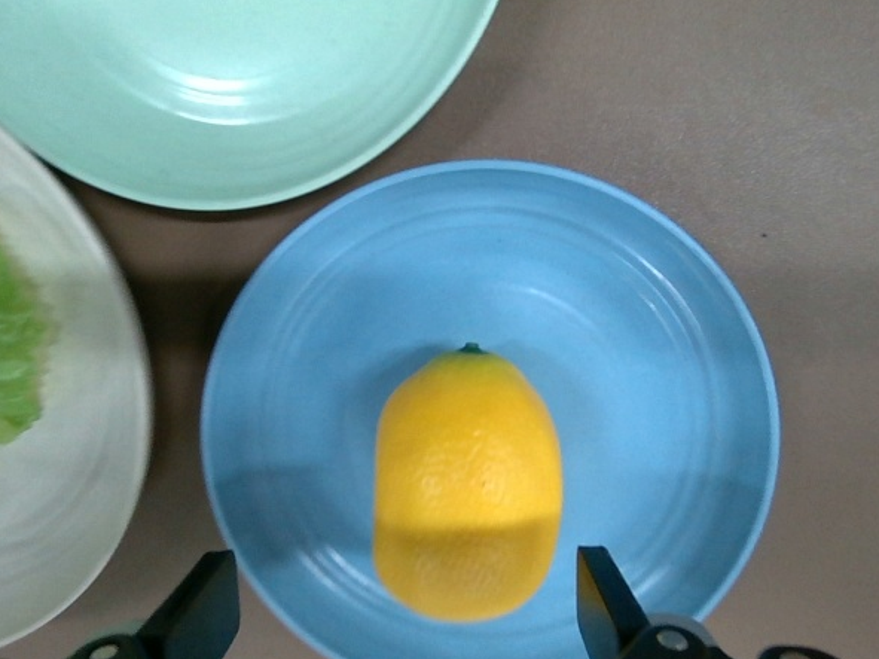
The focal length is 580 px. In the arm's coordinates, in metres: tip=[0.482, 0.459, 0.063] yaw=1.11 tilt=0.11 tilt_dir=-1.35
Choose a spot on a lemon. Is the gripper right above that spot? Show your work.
Lemon: at (470, 485)
Where the gripper would land: (407, 558)
Error right in the image ≈ 0.018 m
Error up in the image ≈ 0.020 m
Image right, in the arm's axes = (cos(yaw), sin(yaw)) = (cos(1.11), sin(1.11)) = (0.445, 0.896)
Image up, in the arm's axes = (-sin(yaw), cos(yaw)) = (-0.896, 0.445)
Move = error right × image right + error up × image up = 0.018 × (0.445, 0.896) + 0.020 × (-0.896, 0.445) = (-0.010, 0.025) m
Target = tip + move = (0.482, 0.459) + (-0.010, 0.025) = (0.472, 0.484) m
Length of the move = √((-0.010)² + 0.025²) = 0.027 m
Lined up (within 0.02 m)? 0.027 ≥ 0.02, so no
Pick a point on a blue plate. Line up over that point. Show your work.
Blue plate: at (665, 348)
Where the gripper would land: (407, 558)
Error right in the image ≈ 0.084 m
Error up in the image ≈ 0.051 m
Image right, in the arm's axes = (cos(yaw), sin(yaw)) = (cos(1.11), sin(1.11)) = (0.445, 0.896)
Image up, in the arm's axes = (-sin(yaw), cos(yaw)) = (-0.896, 0.445)
Move = error right × image right + error up × image up = 0.084 × (0.445, 0.896) + 0.051 × (-0.896, 0.445) = (-0.008, 0.098) m
Target = tip + move = (0.482, 0.459) + (-0.008, 0.098) = (0.474, 0.557) m
Length of the move = √((-0.008)² + 0.098²) = 0.098 m
Already lined up (within 0.02 m)? 0.098 ≥ 0.02, so no
